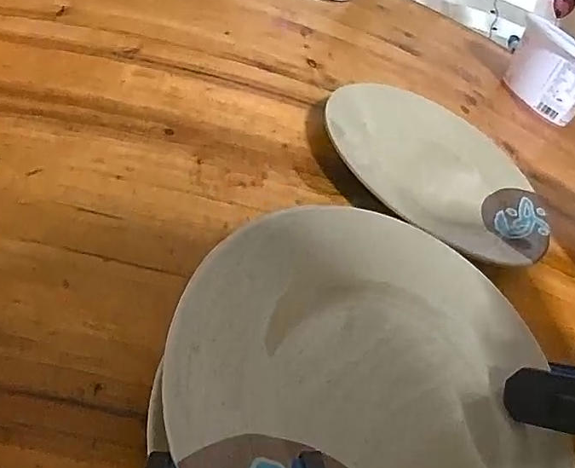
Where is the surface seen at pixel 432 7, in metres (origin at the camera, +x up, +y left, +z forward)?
(0.322, -0.205, 0.668)

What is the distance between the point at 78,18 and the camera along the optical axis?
309 mm

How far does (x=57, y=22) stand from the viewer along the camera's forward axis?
0.978 ft

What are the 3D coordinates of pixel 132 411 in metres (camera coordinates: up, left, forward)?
(-0.054, 0.047, 0.149)

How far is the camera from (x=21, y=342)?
0.493ft

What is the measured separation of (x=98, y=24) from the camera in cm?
31.1

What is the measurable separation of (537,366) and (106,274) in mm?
166

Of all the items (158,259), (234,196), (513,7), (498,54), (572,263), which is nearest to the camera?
(158,259)

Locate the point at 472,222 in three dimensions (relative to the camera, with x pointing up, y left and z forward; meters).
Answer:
(0.009, -0.102, 0.278)

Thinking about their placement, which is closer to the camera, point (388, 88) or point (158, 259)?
point (158, 259)

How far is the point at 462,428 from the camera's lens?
0.160m

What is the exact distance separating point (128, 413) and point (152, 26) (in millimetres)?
269

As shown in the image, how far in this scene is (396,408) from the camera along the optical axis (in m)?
0.155

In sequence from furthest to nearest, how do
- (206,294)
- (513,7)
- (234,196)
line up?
(513,7)
(234,196)
(206,294)

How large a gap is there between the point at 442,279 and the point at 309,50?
9.71 inches

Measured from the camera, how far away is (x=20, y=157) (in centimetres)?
20.5

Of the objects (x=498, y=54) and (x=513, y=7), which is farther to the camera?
(x=513, y=7)

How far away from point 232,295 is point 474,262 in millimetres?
162

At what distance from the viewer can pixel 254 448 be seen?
0.401 feet

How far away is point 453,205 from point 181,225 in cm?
15.6

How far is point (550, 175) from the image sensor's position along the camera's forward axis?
0.410m

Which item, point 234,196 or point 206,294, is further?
point 234,196

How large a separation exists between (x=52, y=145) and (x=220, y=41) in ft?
0.541
